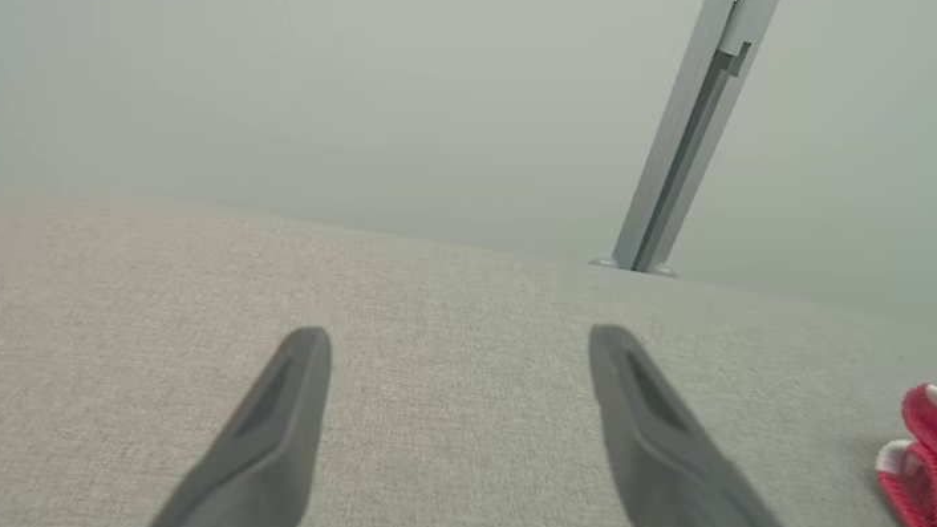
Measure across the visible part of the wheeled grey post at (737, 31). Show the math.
Real size ≈ 6.2 cm
Edge pixels: (699, 16), (759, 40)
Size in the image = √((759 − 699)² + (40 − 16)²) = 65 px
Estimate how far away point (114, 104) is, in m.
0.651
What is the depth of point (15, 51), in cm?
62.2
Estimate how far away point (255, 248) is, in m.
0.379
